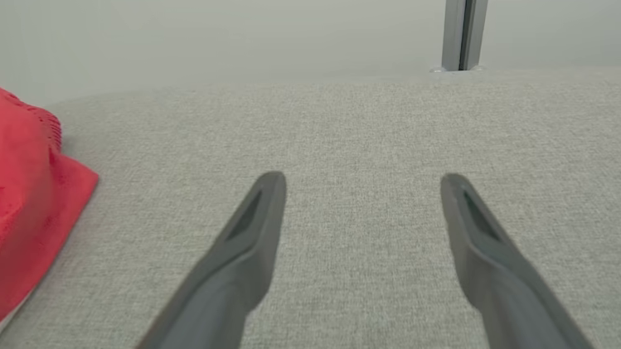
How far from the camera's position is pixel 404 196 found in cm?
23.2

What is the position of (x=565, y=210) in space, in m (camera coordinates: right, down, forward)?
(0.138, 0.020, 0.202)

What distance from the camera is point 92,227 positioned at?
25.7cm

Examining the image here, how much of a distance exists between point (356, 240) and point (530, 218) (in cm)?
9.3

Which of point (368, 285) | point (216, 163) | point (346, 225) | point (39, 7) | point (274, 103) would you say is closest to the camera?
point (368, 285)

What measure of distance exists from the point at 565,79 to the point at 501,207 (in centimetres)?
19.5

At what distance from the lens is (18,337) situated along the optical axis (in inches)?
8.09

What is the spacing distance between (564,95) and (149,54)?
0.630m

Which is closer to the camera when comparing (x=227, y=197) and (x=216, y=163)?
(x=227, y=197)

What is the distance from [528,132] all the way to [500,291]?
235 millimetres

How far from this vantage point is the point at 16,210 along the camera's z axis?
21.4 cm

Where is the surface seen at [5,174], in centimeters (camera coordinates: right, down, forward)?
(-15.4, 0.0, 22.8)

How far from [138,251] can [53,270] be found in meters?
0.045

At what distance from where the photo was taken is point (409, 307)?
0.178 metres

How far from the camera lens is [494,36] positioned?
24.17 inches

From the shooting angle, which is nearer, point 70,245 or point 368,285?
point 368,285

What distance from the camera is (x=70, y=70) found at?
740 millimetres

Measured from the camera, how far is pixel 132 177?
293 mm

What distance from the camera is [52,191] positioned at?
256 millimetres

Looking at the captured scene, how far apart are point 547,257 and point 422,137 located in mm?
123

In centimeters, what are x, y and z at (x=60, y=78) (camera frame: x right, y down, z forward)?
(-42.5, -16.7, 75.1)

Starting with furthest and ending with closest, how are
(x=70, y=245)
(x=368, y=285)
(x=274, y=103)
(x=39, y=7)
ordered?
(x=39, y=7) > (x=274, y=103) > (x=70, y=245) > (x=368, y=285)

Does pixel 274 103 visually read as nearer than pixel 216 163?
No
